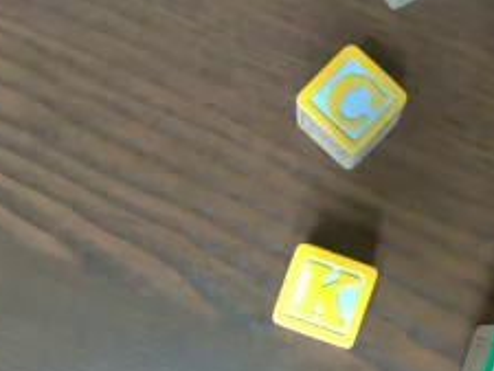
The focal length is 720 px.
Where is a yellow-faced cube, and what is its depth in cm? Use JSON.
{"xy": [326, 295], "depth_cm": 25.1}
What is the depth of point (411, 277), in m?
0.282
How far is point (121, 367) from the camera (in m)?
0.278
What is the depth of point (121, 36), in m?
0.285
